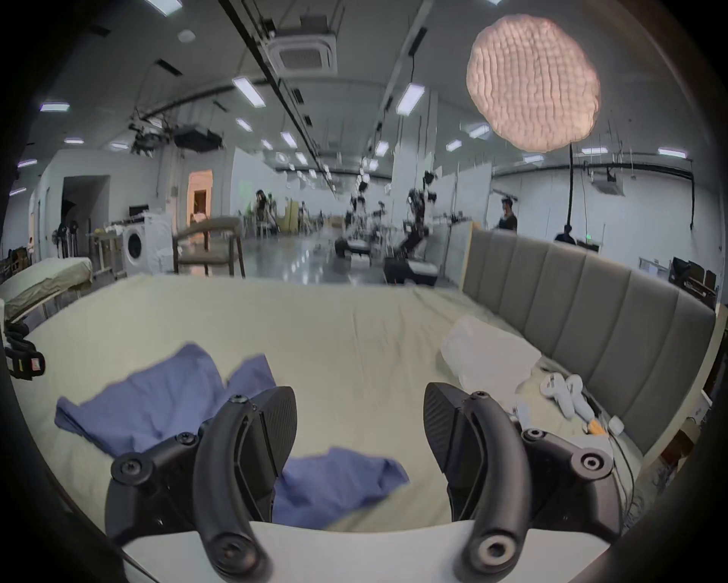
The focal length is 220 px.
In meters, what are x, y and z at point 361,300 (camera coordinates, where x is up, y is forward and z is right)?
(-0.034, 0.850, -0.010)

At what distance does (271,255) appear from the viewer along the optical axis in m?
4.058

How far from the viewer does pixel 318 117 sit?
5.941 m

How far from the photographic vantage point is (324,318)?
0.675 meters

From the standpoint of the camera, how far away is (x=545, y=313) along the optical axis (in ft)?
1.803

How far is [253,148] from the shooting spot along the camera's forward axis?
603.9 centimetres

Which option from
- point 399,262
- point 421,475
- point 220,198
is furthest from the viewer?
point 220,198

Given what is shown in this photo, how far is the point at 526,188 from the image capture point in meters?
6.284

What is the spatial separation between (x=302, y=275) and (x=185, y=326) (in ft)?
8.328

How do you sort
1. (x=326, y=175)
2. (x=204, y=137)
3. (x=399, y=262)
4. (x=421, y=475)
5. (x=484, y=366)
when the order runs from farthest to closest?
(x=326, y=175) → (x=204, y=137) → (x=399, y=262) → (x=484, y=366) → (x=421, y=475)

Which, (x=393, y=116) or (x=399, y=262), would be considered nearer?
(x=399, y=262)

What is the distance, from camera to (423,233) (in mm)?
2609

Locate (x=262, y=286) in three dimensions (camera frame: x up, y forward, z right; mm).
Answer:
(25, 882, -446)

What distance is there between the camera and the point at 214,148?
503.9 cm

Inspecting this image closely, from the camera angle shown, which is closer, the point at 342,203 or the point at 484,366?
the point at 484,366

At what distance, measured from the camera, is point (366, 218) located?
3.986 meters

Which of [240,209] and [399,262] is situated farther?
[240,209]

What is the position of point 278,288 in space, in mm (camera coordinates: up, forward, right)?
(16, 883, -372)

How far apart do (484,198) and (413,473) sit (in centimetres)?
289.8

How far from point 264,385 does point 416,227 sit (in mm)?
2615

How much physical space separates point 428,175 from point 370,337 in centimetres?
257.3

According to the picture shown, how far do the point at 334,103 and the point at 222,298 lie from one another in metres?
7.489

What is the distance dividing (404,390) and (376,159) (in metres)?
8.207
